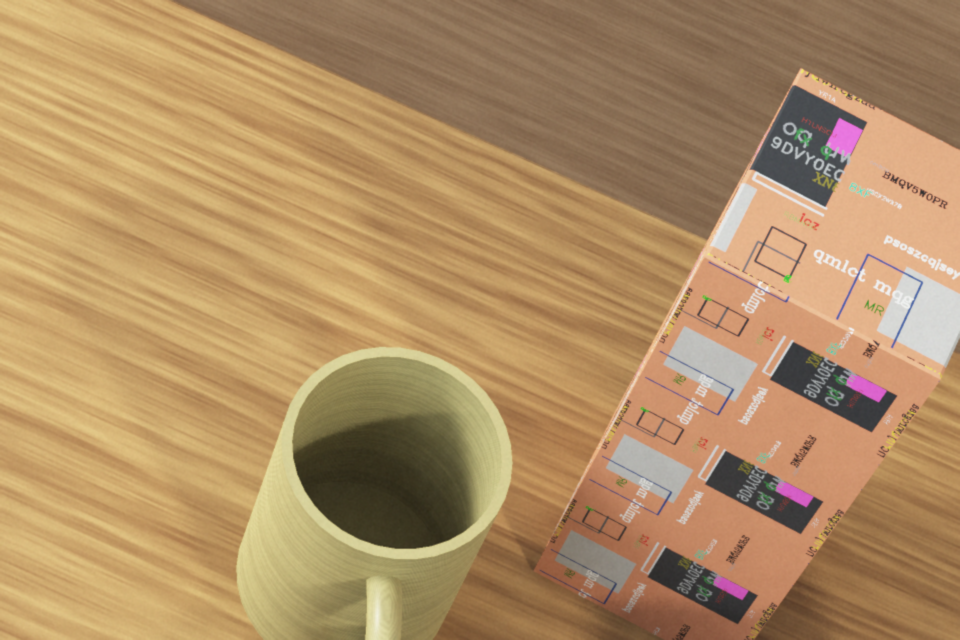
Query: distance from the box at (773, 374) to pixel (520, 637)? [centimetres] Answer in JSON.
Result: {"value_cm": 17.0}
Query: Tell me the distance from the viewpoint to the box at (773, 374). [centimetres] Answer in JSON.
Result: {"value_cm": 89.1}
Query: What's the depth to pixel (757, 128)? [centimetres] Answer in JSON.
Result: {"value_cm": 198.8}
